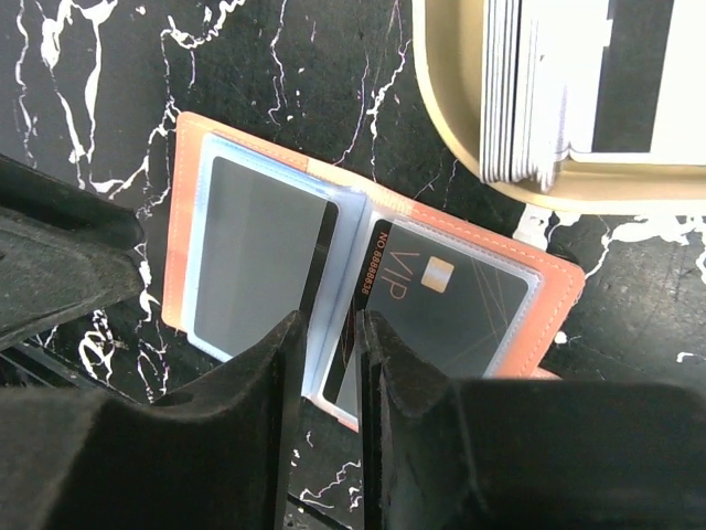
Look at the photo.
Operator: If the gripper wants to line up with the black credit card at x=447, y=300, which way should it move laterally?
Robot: right
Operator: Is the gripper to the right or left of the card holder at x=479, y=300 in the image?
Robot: left
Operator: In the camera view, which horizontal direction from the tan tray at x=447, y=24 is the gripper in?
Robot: left
